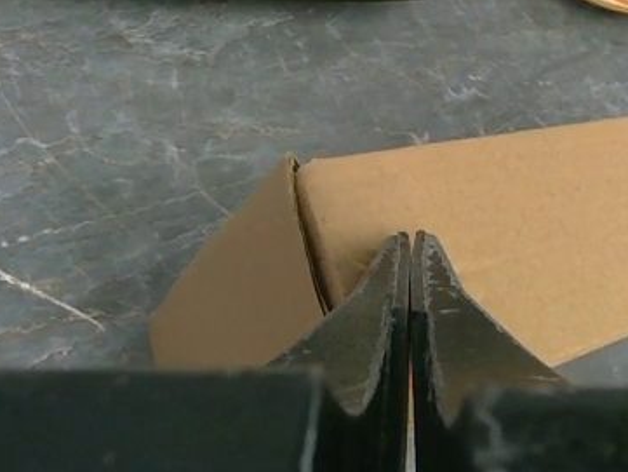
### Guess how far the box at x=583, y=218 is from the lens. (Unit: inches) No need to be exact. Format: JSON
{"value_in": 7}

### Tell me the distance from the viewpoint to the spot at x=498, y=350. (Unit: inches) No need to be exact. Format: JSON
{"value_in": 3}

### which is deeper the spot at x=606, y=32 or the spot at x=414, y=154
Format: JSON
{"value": "spot at x=606, y=32"}

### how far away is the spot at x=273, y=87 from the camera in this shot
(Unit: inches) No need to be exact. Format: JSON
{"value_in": 15}

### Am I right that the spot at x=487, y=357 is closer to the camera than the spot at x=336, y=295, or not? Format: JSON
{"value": true}

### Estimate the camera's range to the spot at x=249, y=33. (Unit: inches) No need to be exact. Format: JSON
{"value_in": 15}

